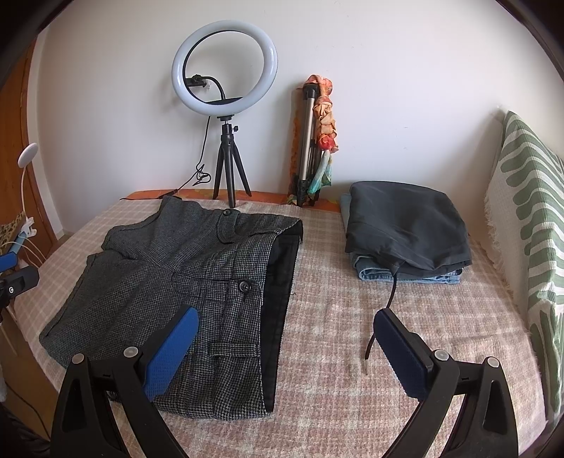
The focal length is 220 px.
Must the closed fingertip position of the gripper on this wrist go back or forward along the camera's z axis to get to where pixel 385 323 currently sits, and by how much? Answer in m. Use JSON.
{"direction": "back", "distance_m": 0.040}

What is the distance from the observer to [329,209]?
53.1 cm

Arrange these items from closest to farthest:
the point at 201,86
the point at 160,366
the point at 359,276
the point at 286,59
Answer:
the point at 160,366 < the point at 359,276 < the point at 286,59 < the point at 201,86

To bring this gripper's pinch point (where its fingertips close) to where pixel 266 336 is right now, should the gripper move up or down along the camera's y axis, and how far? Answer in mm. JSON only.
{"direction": "down", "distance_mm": 72}

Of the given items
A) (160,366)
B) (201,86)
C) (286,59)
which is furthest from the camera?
(201,86)

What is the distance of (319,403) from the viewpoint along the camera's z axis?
0.177 m

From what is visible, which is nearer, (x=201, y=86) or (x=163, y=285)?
(x=163, y=285)

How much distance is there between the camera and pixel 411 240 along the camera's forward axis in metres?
0.330

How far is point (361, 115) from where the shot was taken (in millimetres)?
437

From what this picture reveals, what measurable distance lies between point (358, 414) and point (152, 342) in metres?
0.210

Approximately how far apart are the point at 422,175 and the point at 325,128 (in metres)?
0.302

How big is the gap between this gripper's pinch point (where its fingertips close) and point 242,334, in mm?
133

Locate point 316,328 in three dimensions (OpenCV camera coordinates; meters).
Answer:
(0.040, 0.106, 0.256)

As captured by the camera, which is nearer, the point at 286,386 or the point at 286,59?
the point at 286,386

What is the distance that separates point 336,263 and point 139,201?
24.67 inches

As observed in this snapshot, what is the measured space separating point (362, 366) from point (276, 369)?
98 millimetres

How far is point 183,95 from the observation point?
380 millimetres

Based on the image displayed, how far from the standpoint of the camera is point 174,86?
36.2cm

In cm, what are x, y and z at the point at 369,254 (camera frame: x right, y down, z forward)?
(13.3, 1.7, 32.3)

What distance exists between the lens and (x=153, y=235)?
1.114 ft

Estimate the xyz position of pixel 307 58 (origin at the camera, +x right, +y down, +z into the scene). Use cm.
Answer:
(5.6, -44.4, 37.6)

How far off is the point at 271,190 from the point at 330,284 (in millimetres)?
369

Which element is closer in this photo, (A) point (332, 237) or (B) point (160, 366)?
(B) point (160, 366)

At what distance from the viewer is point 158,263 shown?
29.7 cm

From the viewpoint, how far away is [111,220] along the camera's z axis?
0.484 meters

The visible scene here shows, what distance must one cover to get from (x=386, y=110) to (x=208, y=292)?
1.788ft

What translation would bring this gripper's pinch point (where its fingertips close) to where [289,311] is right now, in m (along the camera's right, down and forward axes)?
(0.005, 0.053, 0.148)
